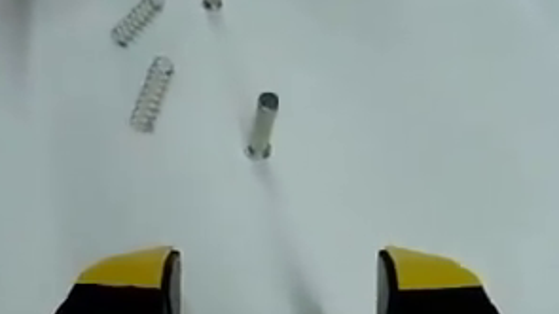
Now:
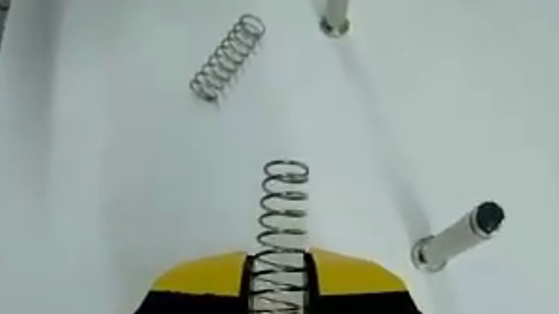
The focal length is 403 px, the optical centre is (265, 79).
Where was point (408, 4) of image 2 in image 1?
out of view
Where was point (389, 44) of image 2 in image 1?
[253, 16]
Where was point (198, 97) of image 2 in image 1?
[118, 42]
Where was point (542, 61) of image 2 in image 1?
[376, 35]
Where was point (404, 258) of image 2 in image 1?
[242, 147]
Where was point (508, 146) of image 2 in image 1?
[331, 87]
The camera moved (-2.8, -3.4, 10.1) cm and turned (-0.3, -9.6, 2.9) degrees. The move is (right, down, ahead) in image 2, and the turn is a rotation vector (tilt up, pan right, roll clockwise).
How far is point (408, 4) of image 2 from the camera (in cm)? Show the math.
Same point in image 1: out of view, so can't triangulate
Depth ≈ 23.7 cm
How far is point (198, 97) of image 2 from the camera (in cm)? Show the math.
Same point in image 1: (118, 42)
Lens distortion: too large to triangulate
Depth ≈ 20.1 cm
